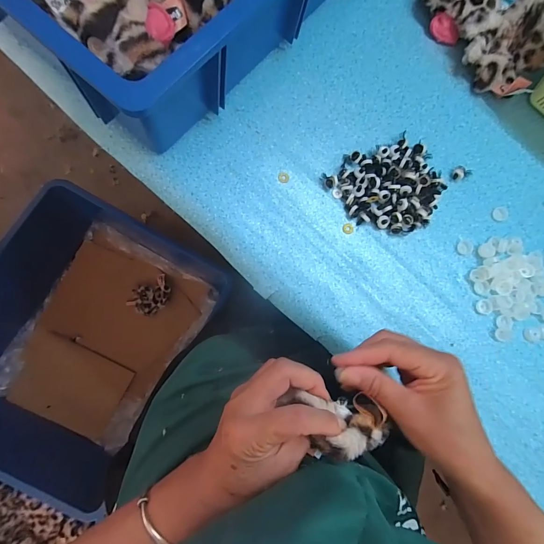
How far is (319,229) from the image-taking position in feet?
1.174

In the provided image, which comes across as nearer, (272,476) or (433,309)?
(272,476)

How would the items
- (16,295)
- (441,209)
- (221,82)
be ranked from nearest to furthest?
(221,82) → (441,209) → (16,295)

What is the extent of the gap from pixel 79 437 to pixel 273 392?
94.5 cm

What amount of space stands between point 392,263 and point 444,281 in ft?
0.206

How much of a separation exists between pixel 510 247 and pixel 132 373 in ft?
3.187

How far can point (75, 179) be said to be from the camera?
41.13 inches

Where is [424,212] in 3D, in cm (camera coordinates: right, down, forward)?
(16.3, -6.4, 35.6)

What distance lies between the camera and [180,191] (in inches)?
13.54

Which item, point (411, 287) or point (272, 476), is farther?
point (411, 287)

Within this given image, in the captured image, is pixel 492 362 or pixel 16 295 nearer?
pixel 492 362

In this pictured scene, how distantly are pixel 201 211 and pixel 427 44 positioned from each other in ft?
1.138

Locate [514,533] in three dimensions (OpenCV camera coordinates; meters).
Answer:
(0.180, 0.194, 0.246)

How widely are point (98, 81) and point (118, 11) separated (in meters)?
0.063

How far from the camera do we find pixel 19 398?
0.910 meters

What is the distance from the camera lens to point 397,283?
361mm

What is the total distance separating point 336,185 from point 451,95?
196 mm

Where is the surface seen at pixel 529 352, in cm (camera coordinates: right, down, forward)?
(28.8, 9.0, 37.0)

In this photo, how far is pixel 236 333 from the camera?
448 mm

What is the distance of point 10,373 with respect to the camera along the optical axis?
91.1 centimetres

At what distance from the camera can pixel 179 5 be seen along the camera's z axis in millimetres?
272

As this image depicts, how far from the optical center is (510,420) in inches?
14.08

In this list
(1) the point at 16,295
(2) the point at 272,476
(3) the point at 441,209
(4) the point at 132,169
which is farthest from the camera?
(1) the point at 16,295
